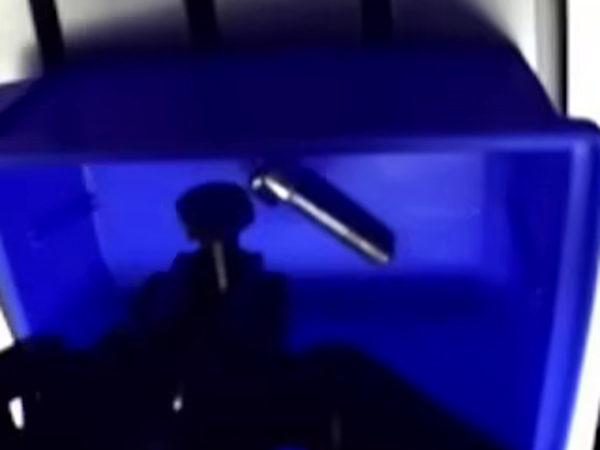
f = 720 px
Q1. Any blue bin in view? Return a boolean.
A1. true

